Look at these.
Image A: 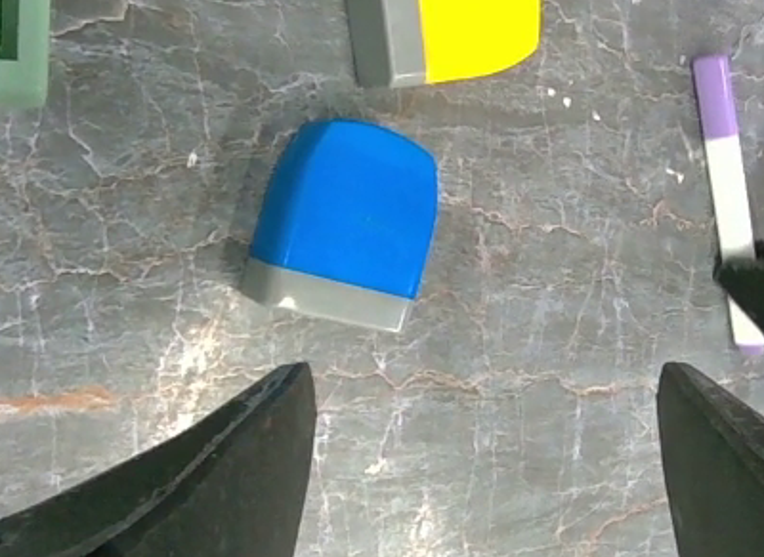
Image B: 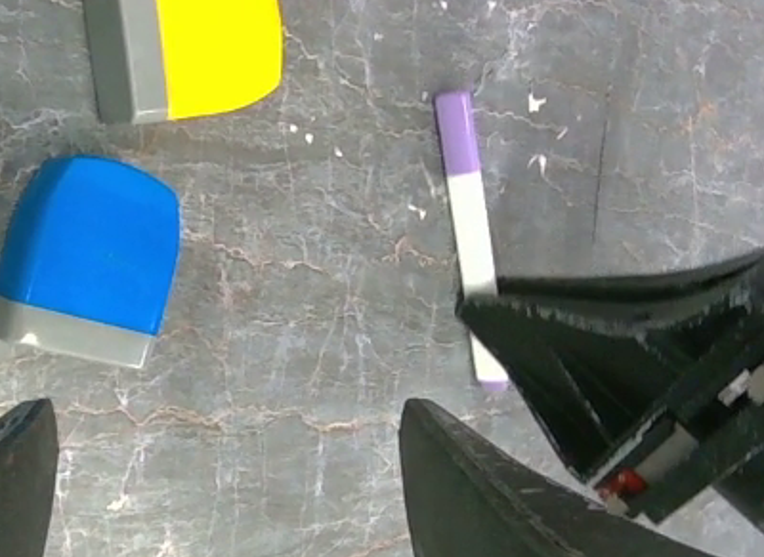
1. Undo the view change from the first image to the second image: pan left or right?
left
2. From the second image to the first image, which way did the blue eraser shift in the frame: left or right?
right
